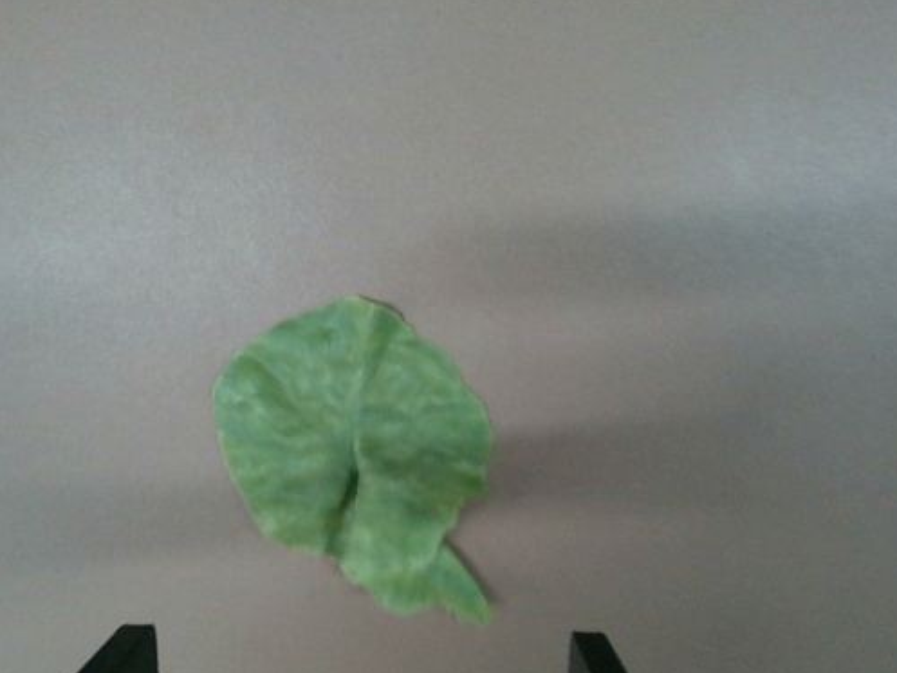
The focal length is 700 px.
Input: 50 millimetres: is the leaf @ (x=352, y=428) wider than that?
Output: yes
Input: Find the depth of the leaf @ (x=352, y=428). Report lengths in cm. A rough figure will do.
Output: Looks like 29 centimetres.
